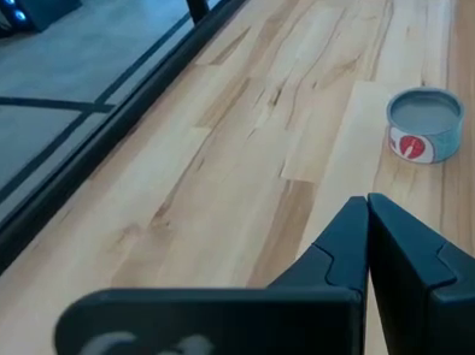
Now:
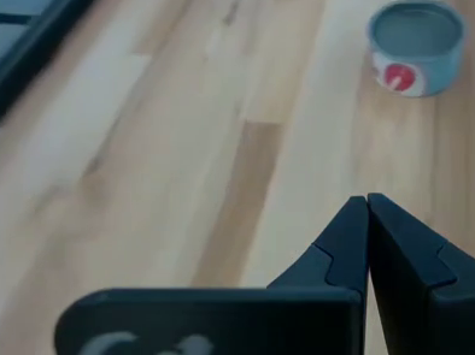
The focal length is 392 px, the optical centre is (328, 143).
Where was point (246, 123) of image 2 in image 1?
[286, 181]
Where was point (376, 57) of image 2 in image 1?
[393, 131]
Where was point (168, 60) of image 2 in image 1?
[224, 132]
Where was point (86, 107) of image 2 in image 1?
[157, 166]
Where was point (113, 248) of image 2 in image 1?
[174, 276]
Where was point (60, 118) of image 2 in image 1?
[136, 174]
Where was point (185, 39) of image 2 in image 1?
[238, 116]
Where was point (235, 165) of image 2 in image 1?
[277, 213]
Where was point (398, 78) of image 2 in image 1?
[411, 148]
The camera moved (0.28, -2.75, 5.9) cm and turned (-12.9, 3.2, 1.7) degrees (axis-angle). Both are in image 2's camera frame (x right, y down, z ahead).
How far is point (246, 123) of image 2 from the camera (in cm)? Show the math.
Same point in image 1: (286, 181)
Lens distortion: small
Corrected for the turn = (286, 181) rotated by (12.9, -3.2, -1.7) degrees = (263, 94)
Disparity in y = 94 - 123 = -29 px
Pixels from centre = 94 - 143 = -49 px
Depth = (focal length · move down - pixels from centre · move ahead) / disparity = (392 · (-2.75) - (-49) · 5.9) / (-29) = (-1078 - (-289.1)) / (-29) = -788.9 / (-29) = 27.2 cm
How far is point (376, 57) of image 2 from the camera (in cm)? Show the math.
Same point in image 1: (393, 131)
Lens distortion: small
Corrected for the turn = (393, 131) rotated by (12.9, -3.2, -1.7) degrees = (371, 39)
Disparity in y = 39 - 57 = -18 px
Pixels from centre = 39 - 143 = -104 px
Depth = (focal length · move down - pixels from centre · move ahead) / disparity = (392 · (-2.75) - (-104) · 5.9) / (-18) = (-1078 - (-613.6)) / (-18) = -464.4 / (-18) = 25.8 cm
